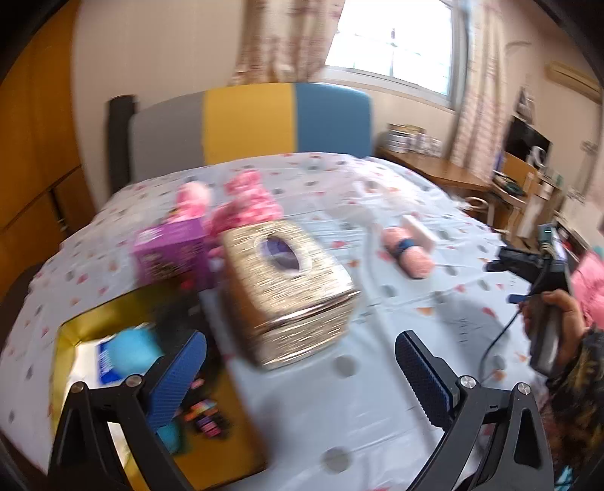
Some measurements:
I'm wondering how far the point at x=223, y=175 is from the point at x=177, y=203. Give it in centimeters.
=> 34.0 centimetres
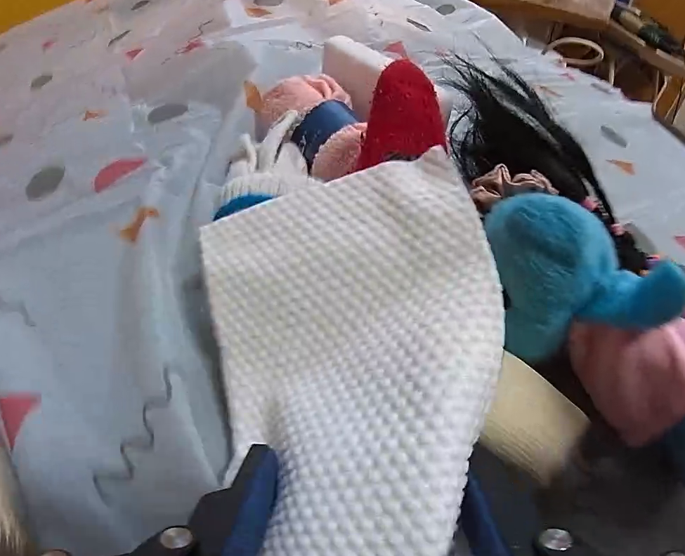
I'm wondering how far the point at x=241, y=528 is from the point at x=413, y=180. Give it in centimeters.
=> 11.4 centimetres
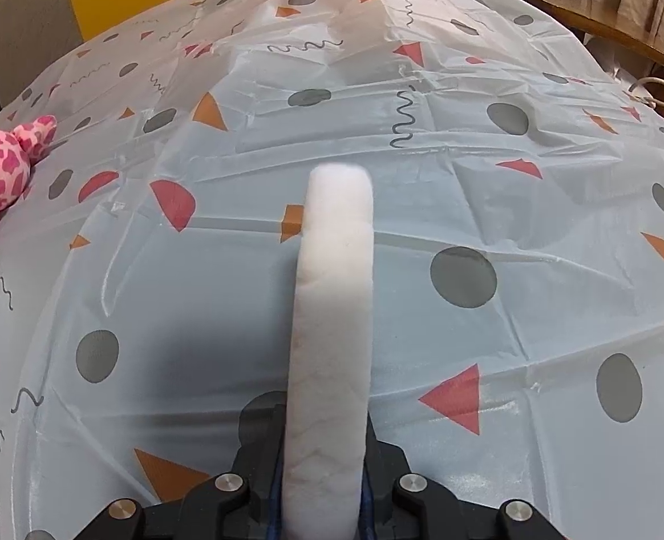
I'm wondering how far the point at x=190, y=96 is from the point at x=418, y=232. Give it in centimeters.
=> 21.3 centimetres
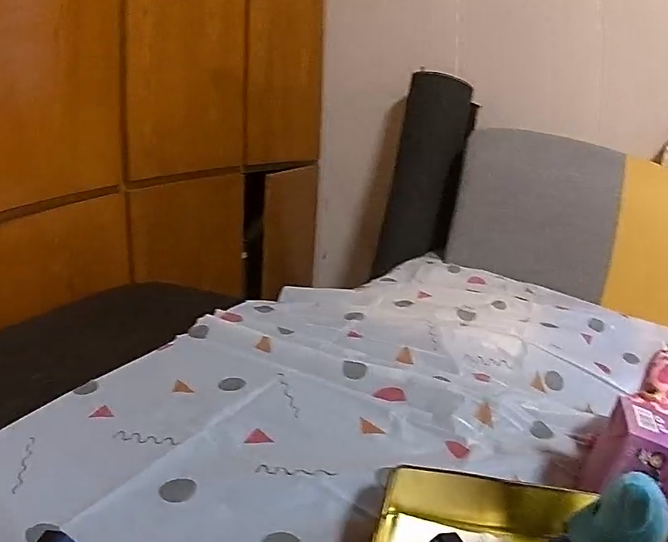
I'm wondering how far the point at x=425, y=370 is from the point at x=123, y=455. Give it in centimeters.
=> 36.6 centimetres
